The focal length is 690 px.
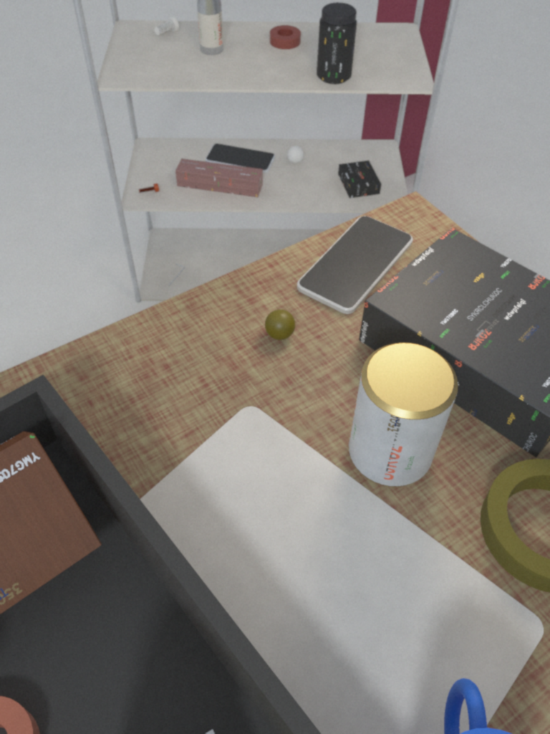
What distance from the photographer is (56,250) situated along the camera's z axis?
1821mm

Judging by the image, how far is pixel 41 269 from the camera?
5.828 feet

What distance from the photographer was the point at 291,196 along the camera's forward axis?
1.522 metres

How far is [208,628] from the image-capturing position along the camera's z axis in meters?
0.465

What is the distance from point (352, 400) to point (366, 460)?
3.43 inches

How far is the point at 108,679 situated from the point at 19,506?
139mm

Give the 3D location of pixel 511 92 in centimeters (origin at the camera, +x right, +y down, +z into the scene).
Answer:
(80.9, -93.9, 234.5)

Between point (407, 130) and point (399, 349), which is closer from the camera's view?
point (399, 349)

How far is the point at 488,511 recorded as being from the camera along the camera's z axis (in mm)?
550

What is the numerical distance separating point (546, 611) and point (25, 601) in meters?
0.397

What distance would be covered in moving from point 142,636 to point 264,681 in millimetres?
125

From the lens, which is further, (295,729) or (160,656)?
(160,656)

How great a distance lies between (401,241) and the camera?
77.5 cm

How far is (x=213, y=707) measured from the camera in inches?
18.80

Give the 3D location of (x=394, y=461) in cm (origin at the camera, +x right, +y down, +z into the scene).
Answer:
(9.7, 7.6, 55.4)

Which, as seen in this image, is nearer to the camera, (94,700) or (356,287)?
(94,700)

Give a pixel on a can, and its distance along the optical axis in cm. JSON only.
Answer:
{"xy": [401, 413], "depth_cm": 50.7}

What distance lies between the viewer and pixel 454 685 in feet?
1.404

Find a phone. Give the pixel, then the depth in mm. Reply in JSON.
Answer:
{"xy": [354, 264], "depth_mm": 751}
